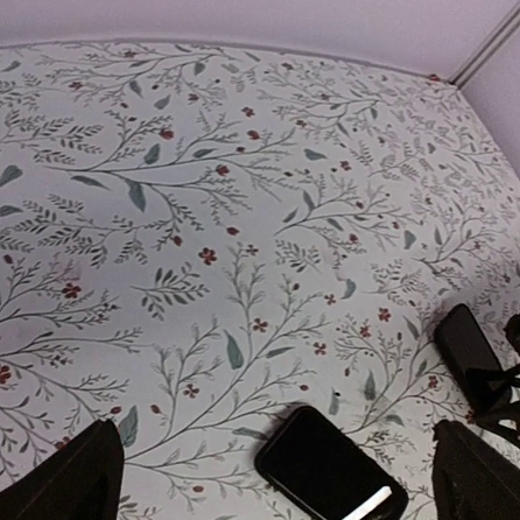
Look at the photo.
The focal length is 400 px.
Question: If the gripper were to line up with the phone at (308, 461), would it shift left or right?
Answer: right

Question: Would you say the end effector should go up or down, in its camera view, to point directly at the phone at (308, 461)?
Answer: down

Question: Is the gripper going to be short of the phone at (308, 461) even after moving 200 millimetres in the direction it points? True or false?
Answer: False.

